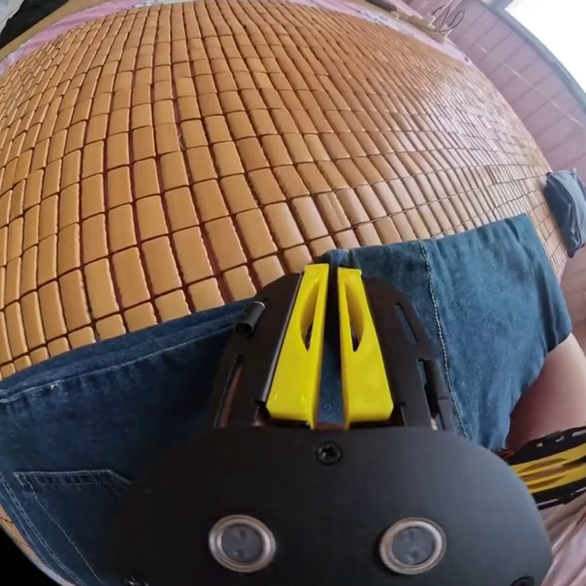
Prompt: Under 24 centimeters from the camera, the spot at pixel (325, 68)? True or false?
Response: false

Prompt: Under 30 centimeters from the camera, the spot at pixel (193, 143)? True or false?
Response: true

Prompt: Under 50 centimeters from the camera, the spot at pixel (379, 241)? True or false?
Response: true

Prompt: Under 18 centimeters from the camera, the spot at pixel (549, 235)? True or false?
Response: false

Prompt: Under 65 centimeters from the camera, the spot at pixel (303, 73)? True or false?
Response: true

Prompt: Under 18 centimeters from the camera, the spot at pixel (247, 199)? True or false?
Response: false

